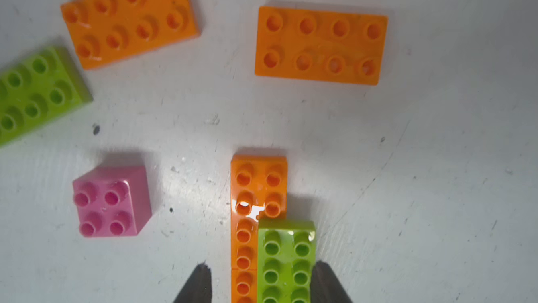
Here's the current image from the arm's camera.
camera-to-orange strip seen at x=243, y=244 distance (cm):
15.0
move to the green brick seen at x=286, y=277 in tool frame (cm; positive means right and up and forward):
(2.4, -5.1, 3.3)
